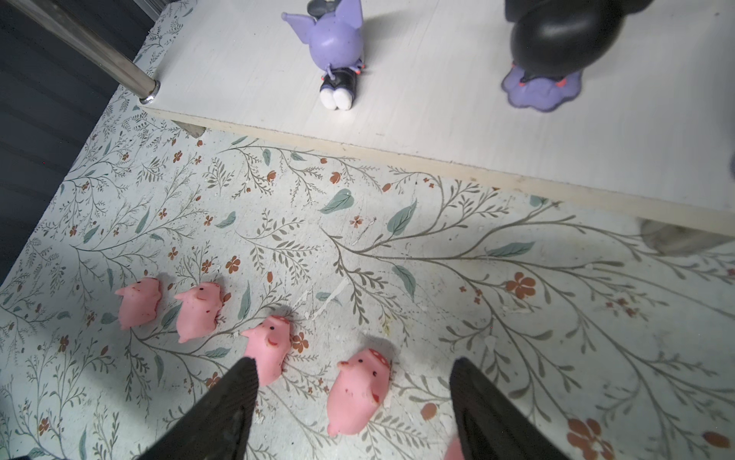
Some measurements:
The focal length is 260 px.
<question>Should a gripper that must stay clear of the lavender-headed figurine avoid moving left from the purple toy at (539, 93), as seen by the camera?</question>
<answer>yes</answer>
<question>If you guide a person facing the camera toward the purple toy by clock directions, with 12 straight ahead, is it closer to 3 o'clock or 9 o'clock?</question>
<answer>9 o'clock</answer>
